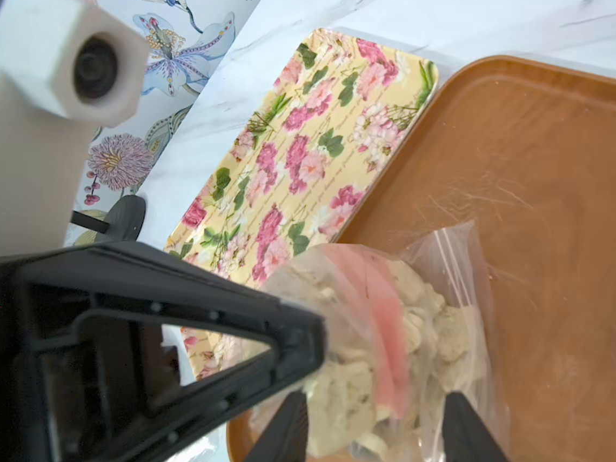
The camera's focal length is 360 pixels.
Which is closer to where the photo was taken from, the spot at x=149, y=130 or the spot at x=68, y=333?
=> the spot at x=68, y=333
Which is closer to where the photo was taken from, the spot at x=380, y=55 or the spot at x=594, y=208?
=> the spot at x=594, y=208
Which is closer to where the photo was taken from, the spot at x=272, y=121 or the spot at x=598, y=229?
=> the spot at x=598, y=229
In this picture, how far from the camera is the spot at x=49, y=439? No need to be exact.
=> around 11 cm
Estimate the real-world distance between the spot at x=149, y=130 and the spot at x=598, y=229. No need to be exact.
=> around 65 cm
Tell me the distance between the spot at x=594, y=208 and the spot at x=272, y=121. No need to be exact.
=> around 33 cm
